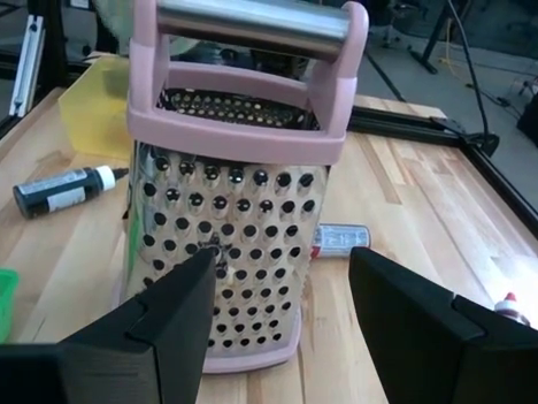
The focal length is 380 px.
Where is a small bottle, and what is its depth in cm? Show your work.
Position in the image: (54, 193)
Opposite edges: (68, 172), (77, 203)
Size in the image = √((77 − 68)² + (203 − 172)²) = 32 px
Actual size ≈ 3.3 cm
Distance from the camera = focal length × actual size ÷ size in the image = 380 × 3.3 ÷ 32 = 39.2 cm
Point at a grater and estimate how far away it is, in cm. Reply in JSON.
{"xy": [238, 130], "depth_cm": 17.6}
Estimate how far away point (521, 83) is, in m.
4.104
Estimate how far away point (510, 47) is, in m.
4.325
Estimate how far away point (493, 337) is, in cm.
5.8
